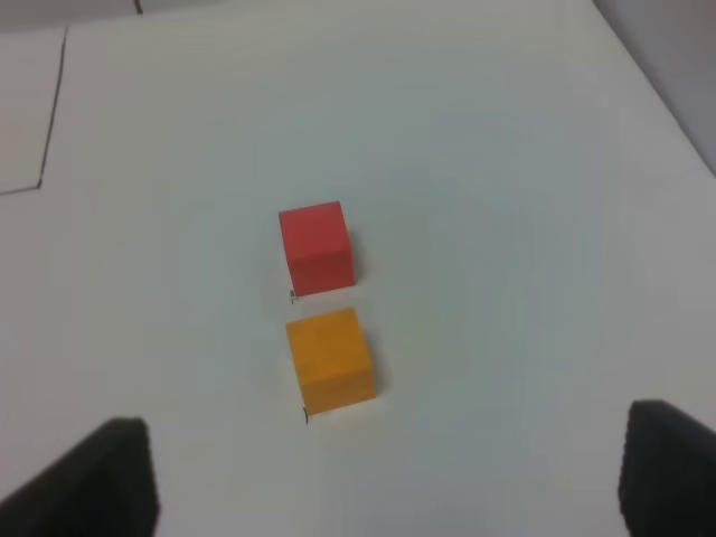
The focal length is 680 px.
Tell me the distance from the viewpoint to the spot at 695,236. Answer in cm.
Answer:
47.0 cm.
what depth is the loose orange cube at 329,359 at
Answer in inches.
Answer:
14.6 in.
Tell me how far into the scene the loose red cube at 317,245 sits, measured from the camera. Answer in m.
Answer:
0.417 m.
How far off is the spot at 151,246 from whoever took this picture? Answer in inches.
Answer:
19.2 in.
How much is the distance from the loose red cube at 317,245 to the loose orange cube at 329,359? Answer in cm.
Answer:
7.9 cm.
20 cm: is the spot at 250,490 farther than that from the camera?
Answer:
Yes.
